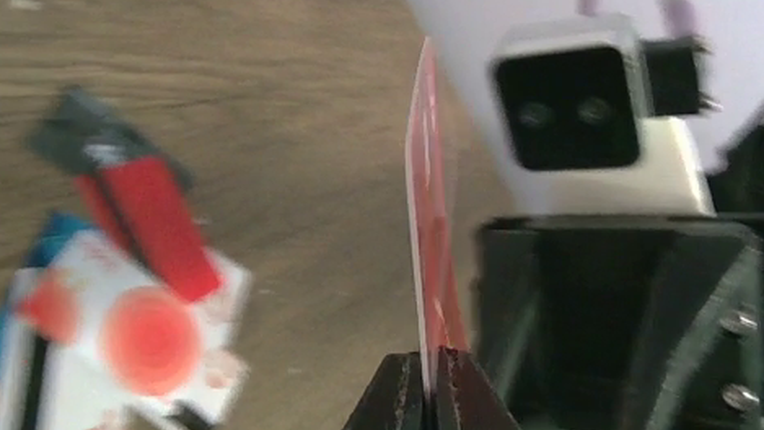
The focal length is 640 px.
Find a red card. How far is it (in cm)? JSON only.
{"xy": [160, 225], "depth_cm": 34.9}
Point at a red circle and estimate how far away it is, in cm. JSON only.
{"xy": [149, 334], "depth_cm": 31.3}
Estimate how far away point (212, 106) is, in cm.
42.6
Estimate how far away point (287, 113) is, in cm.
48.6
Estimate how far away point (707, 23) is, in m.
0.692
